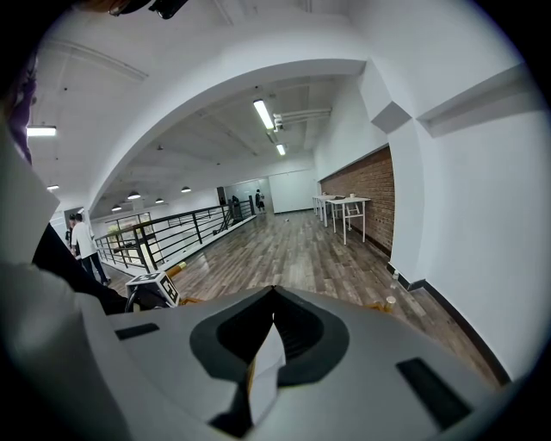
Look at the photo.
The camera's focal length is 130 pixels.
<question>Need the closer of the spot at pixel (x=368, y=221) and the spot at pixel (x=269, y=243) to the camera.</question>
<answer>spot at pixel (x=368, y=221)</answer>
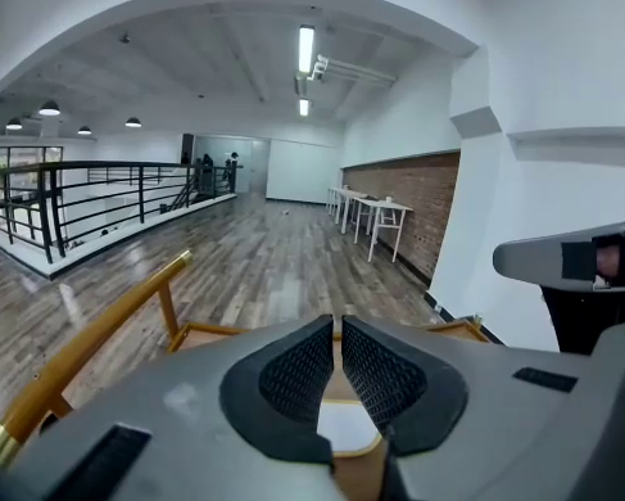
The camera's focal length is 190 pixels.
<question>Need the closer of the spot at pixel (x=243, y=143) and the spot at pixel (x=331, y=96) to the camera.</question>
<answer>spot at pixel (x=331, y=96)</answer>
